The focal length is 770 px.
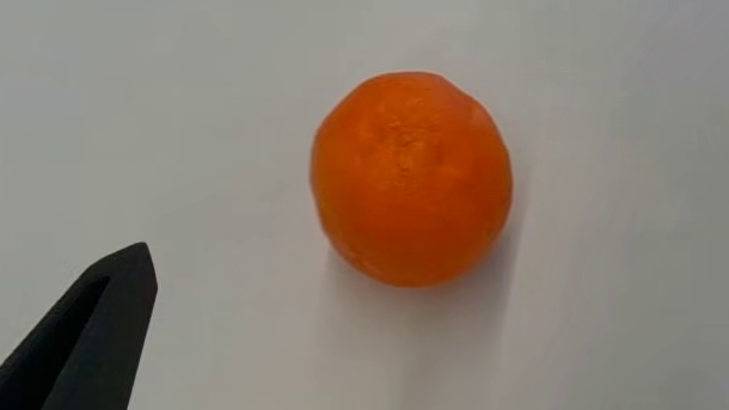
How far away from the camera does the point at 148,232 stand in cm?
33.8

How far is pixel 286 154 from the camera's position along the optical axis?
347mm

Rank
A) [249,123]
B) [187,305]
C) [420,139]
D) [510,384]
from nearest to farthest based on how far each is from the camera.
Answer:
[420,139], [510,384], [187,305], [249,123]

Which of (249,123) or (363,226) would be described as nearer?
(363,226)

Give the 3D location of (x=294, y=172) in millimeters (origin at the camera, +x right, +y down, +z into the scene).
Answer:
(-30, -13, 342)

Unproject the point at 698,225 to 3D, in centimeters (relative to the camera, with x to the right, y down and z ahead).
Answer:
(13.6, 0.8, 30.9)

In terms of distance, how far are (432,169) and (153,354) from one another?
14.4 cm

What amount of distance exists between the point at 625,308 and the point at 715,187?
2.60 inches

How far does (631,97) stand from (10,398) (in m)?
0.30

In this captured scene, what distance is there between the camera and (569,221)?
31.7cm

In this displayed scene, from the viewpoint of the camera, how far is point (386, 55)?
1.187ft

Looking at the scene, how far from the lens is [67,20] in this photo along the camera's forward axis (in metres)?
0.39

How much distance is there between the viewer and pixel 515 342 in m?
0.30

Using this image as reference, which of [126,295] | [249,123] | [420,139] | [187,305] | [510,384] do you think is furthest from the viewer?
[249,123]

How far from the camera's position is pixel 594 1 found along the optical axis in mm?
360

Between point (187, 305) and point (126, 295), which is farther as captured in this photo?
point (187, 305)

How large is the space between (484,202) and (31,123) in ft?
0.74

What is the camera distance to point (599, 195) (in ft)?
1.05

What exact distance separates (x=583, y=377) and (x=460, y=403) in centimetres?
4.9

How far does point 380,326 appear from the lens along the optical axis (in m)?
0.31

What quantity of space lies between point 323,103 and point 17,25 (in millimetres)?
162

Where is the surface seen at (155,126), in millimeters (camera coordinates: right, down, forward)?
(-94, -35, 361)
